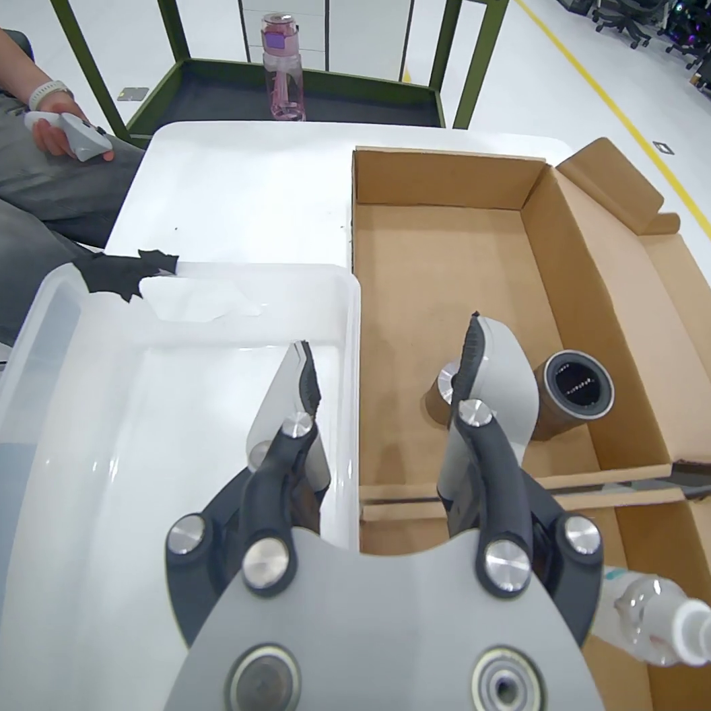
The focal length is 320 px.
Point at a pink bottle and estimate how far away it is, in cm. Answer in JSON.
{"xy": [283, 68], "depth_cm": 60.4}
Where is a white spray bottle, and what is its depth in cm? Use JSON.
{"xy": [654, 622], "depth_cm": 13.2}
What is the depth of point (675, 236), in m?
0.44
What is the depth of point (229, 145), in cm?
40.8
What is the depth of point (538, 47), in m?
2.29
